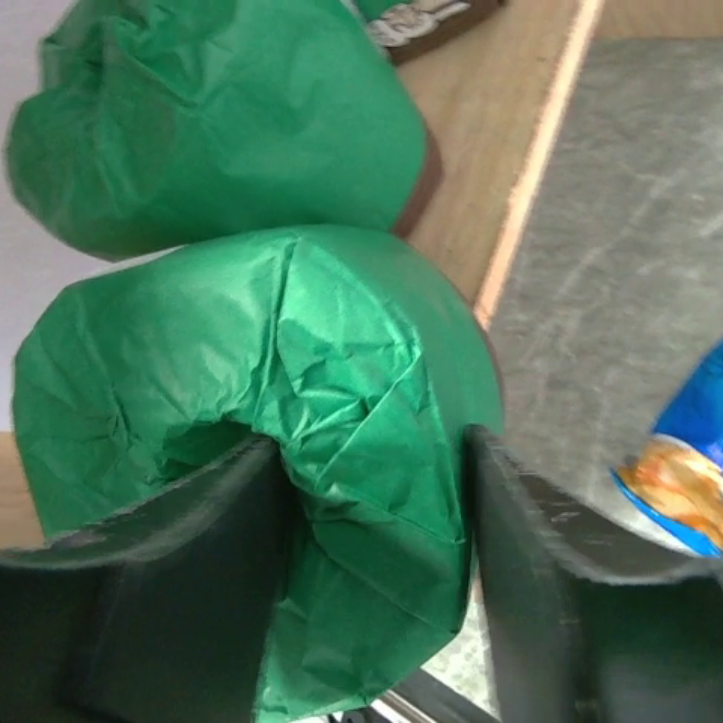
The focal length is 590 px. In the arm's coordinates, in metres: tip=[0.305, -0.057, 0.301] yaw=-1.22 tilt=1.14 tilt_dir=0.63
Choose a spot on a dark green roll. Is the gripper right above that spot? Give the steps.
Dark green roll: pixel (271, 392)
Spot straight below the gripper: (381, 435)
Error right in the picture ≈ 0.002 m
Error up in the picture ≈ 0.006 m
Picture right, in the arm's axes = (cos(yaw), sin(yaw)) = (cos(-1.22), sin(-1.22)) = (0.344, -0.939)
Picture up, in the arm's axes = (-sin(yaw), cos(yaw)) = (0.939, 0.344)
Move = error right * picture right + error up * picture up = 0.002 * (0.344, -0.939) + 0.006 * (0.939, 0.344) = (0.006, 0.000) m
Target = tip + move = (0.305, -0.057) + (0.006, 0.000) = (0.311, -0.057) m
Length of the move = sqrt(0.006^2 + 0.000^2) = 0.006 m
Lined up (within 0.02 m)? 0.006 < 0.02, so yes
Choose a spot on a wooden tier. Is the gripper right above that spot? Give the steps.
Wooden tier: pixel (484, 166)
Spot straight below the gripper: (381, 435)
Error right in the picture ≈ -0.003 m
Error up in the picture ≈ 0.111 m
Picture right, in the arm's axes = (cos(yaw), sin(yaw)) = (cos(-1.22), sin(-1.22)) = (0.344, -0.939)
Picture up, in the arm's axes = (-sin(yaw), cos(yaw)) = (0.939, 0.344)
Move = error right * picture right + error up * picture up = -0.003 * (0.344, -0.939) + 0.111 * (0.939, 0.344) = (0.103, 0.041) m
Target = tip + move = (0.305, -0.057) + (0.103, 0.041) = (0.408, -0.016) m
Length of the move = sqrt(0.103^2 + 0.041^2) = 0.111 m
Lined up (within 0.02 m)? 0.111 >= 0.02, so no
